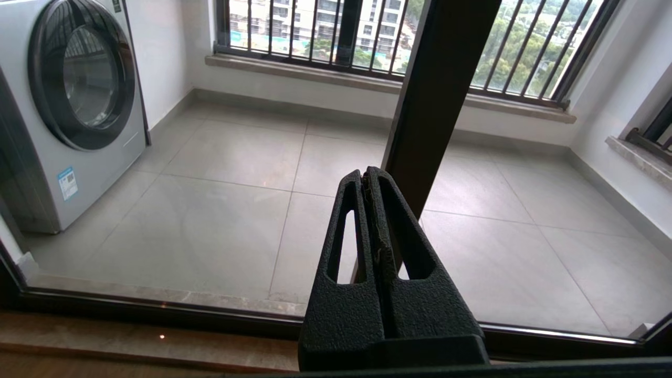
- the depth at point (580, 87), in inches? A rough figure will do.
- 86 inches from the camera.
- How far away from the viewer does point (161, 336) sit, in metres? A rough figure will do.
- I'd say 0.92 metres.
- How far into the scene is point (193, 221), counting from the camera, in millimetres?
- Approximately 1271 millimetres.
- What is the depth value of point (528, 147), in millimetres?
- Somewhere near 2206 millimetres.
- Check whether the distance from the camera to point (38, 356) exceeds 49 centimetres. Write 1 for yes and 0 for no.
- 1
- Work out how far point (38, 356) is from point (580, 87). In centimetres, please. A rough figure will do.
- approx 292 centimetres
